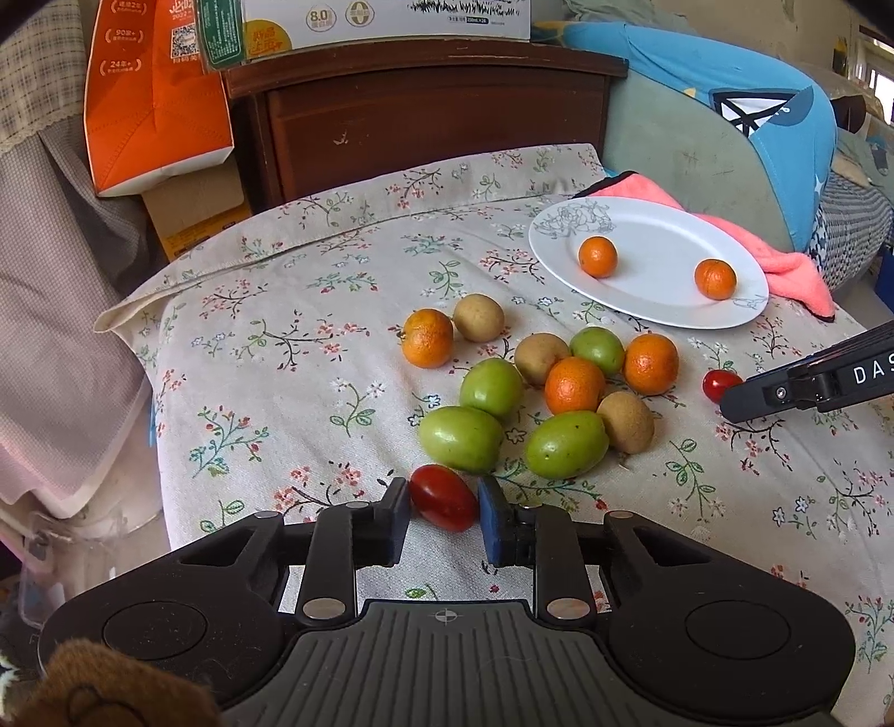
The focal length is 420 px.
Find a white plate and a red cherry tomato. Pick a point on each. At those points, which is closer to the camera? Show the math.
White plate: at (662, 243), depth ≈ 31.8 cm
Red cherry tomato: at (442, 498), depth ≈ 14.4 cm
Comparison: 14.4 < 31.8
Closer to the camera: red cherry tomato
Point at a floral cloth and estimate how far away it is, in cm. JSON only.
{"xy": [290, 402], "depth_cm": 21.0}
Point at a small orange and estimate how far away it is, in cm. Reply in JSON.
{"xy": [575, 382], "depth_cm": 17.9}
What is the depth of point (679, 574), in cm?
6.4
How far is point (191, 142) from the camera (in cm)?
32.1
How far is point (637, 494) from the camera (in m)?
0.167
